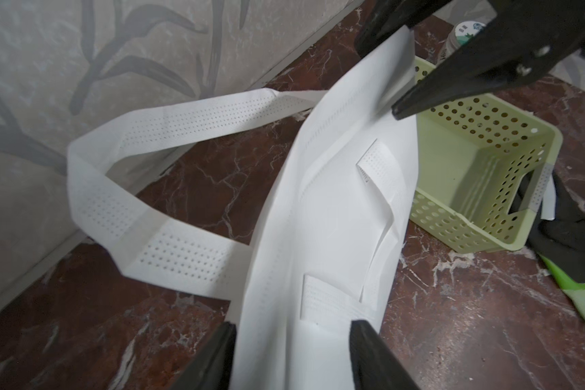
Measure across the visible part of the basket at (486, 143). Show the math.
True size ≈ 22.6 cm
Edge pixels: (448, 245), (500, 99)
Size in the image = √((500 - 448)² + (245 - 99)²) = 155 px
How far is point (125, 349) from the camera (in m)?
0.302
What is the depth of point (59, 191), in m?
0.325
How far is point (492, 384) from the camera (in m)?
0.289
